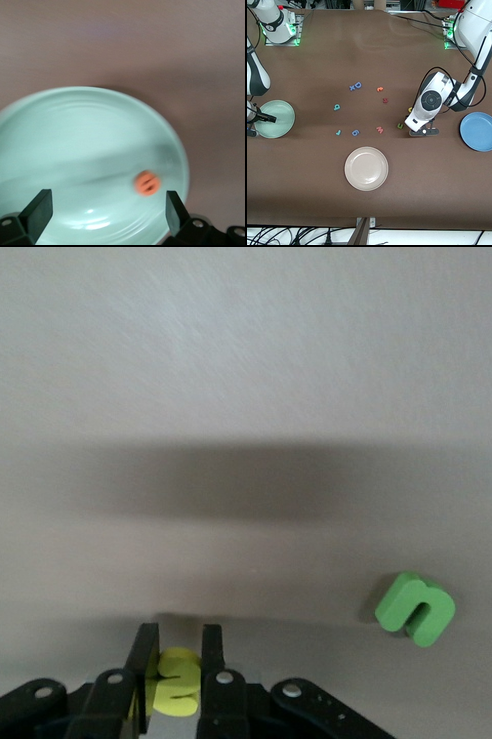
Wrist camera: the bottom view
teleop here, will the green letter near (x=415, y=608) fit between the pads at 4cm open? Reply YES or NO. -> YES.
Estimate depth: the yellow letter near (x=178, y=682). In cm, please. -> Roughly 14.8cm.
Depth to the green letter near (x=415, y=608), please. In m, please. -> Roughly 0.160m.
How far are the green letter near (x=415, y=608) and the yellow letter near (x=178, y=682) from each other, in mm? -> Roughly 100mm.
